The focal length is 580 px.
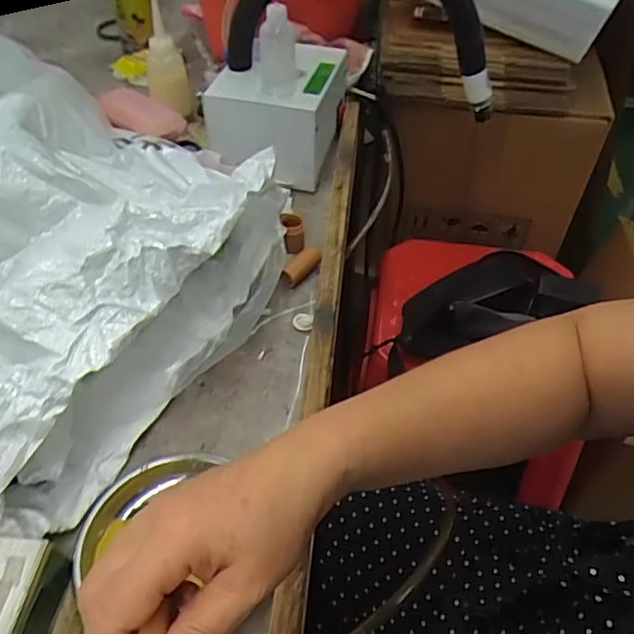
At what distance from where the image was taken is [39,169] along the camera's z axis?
0.427 meters

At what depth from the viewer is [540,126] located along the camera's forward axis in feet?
2.717

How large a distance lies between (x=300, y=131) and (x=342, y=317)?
50.9 centimetres

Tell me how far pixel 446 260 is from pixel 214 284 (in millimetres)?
429

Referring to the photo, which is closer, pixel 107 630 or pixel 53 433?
pixel 107 630

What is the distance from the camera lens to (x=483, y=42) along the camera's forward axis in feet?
2.549

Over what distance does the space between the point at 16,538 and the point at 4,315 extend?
0.146 meters

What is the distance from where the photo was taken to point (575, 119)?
79.6 centimetres

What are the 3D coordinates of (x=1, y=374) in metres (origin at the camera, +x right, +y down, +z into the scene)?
(-0.217, 0.040, 0.396)

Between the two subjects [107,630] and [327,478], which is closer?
[107,630]

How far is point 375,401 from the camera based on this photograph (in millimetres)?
305

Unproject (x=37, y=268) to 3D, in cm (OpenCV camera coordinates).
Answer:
(-19.9, -3.4, 41.1)

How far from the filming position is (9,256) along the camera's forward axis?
41.7 cm

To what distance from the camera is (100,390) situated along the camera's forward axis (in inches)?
18.04

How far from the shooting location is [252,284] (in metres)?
0.528

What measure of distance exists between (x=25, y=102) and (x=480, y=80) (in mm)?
450

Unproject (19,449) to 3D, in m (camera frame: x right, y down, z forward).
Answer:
(-0.187, 0.083, 0.362)

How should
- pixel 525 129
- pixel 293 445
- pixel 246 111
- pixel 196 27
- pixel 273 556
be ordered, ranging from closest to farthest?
pixel 273 556, pixel 293 445, pixel 246 111, pixel 525 129, pixel 196 27

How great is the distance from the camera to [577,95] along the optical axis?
790 mm

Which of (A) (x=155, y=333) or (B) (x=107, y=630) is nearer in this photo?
(B) (x=107, y=630)

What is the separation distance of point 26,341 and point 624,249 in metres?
1.130

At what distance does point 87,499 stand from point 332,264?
294 mm

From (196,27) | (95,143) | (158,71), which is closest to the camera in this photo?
(95,143)
